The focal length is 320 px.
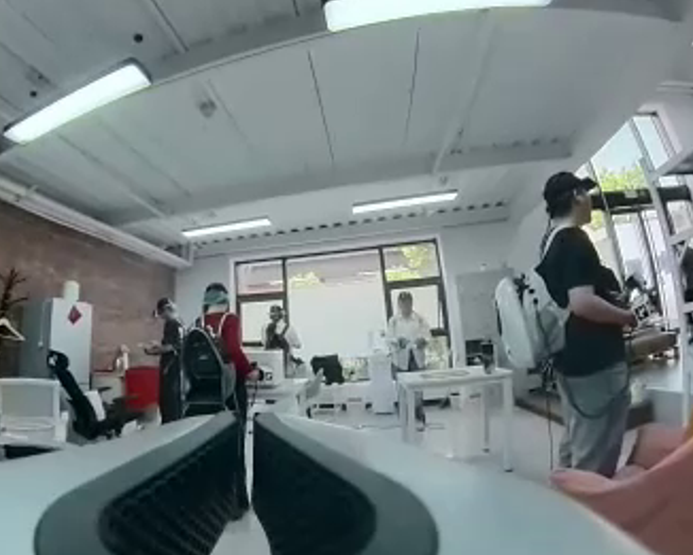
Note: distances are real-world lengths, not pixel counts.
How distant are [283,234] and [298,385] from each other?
332.7 cm

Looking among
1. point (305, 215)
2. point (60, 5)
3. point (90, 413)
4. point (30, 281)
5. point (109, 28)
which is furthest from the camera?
point (305, 215)

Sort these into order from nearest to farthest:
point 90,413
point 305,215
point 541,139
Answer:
point 90,413 < point 541,139 < point 305,215

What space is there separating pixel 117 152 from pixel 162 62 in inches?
51.96

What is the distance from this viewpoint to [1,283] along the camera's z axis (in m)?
1.960

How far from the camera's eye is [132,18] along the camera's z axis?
122.4 centimetres

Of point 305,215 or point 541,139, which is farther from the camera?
point 305,215

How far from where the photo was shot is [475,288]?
467.3cm

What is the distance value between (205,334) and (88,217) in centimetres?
263.9

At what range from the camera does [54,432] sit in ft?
4.905

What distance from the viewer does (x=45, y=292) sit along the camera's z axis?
253.6 centimetres

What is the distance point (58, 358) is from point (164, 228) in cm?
255.2

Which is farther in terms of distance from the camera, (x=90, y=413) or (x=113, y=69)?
(x=90, y=413)

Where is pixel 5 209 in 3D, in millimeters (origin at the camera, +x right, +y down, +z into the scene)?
(-3337, -660, 2023)

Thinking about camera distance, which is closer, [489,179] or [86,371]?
[86,371]

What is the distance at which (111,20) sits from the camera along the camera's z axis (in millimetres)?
1179

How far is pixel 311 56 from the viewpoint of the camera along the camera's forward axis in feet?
6.182

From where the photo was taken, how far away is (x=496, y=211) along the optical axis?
5.278 meters

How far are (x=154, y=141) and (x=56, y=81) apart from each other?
1019 mm

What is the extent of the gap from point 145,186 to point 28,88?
1.784m

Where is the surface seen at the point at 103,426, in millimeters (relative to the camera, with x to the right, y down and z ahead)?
(-1945, 1315, 2073)

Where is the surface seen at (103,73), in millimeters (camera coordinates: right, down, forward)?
(-1238, -1113, 1203)

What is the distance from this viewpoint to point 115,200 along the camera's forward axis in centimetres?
324.0
